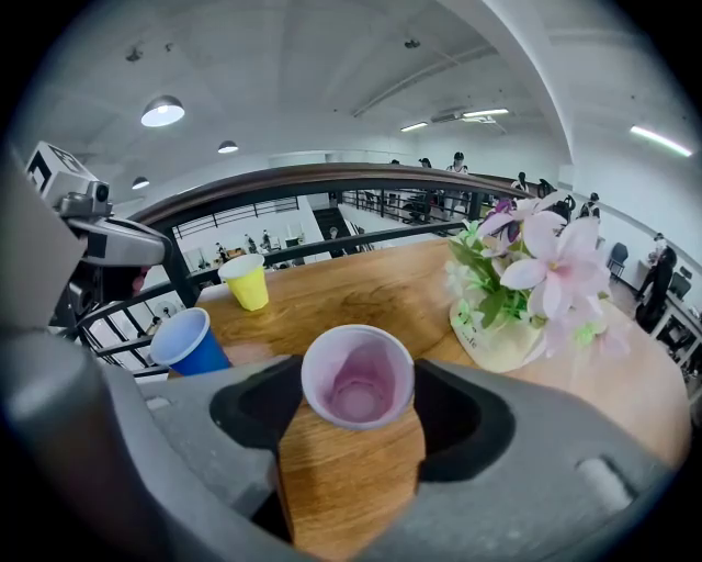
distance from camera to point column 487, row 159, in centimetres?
336.3 cm.
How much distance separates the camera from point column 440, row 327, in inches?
8.7 in.
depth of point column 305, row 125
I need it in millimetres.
3795 mm.
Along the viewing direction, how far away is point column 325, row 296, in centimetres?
28.9 cm.
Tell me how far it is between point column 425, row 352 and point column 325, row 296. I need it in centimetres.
18.2 cm.
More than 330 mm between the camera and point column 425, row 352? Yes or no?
No.
